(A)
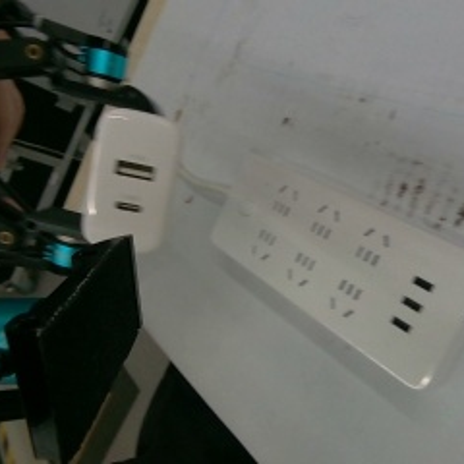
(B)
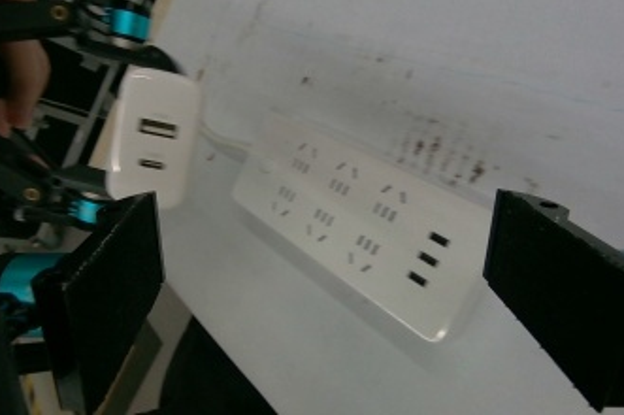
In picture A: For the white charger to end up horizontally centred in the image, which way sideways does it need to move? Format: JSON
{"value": "right"}
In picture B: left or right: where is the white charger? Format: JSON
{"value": "left"}
